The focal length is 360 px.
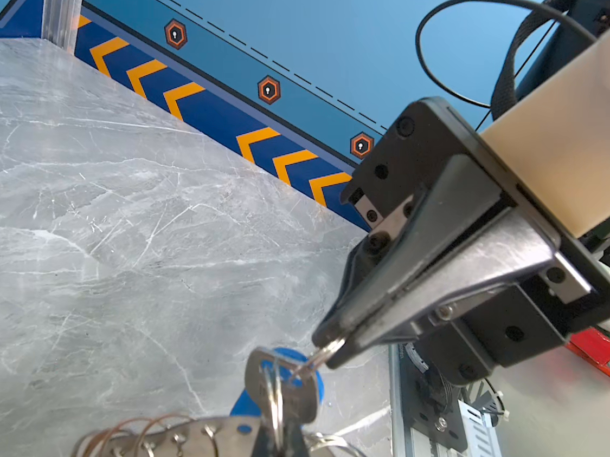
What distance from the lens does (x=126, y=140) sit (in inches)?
19.80

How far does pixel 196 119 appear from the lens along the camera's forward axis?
71.1cm

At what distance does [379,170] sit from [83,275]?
27.2 centimetres

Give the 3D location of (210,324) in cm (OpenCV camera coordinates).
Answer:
(-9.0, 8.5, 33.7)

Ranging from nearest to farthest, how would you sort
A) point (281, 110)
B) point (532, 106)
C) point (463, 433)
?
point (532, 106) < point (463, 433) < point (281, 110)

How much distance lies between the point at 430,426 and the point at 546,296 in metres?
0.276

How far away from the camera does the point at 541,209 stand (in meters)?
0.143

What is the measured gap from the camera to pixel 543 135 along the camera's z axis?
137 mm

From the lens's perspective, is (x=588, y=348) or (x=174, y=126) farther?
(x=588, y=348)

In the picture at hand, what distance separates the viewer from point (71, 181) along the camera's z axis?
1.269 ft

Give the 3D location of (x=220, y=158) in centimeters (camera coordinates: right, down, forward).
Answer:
(-14.4, -11.0, 60.5)

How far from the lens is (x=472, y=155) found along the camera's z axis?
0.138 meters

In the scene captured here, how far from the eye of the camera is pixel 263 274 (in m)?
0.432

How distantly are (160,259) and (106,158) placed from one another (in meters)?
0.176

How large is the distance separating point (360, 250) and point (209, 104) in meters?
0.622

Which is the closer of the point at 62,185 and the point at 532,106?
the point at 532,106

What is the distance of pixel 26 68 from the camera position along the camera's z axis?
51.7 centimetres

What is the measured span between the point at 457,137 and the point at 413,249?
5.3 cm

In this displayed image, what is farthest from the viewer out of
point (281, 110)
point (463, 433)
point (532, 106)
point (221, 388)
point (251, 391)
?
point (281, 110)

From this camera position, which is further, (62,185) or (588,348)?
(588,348)

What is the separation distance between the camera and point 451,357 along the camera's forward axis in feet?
0.529

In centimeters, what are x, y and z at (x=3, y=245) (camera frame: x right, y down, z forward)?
(-25.4, 1.3, 28.9)
